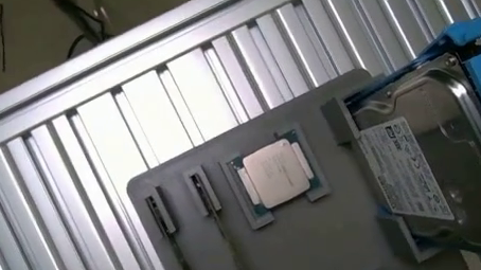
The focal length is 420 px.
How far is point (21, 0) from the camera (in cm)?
126.9
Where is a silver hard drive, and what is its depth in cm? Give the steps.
Position in the image: (442, 169)
Edges: (396, 82), (480, 251)
Size in pixels = sqrt((480 - 396)**2 + (251 - 82)**2) = 189 px
True size ~ 9.8 cm
Distance = focal length * true size / size in pixels = 420 * 9.8 / 189 = 21.8 cm
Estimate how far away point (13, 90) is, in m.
0.328
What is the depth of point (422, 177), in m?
0.232
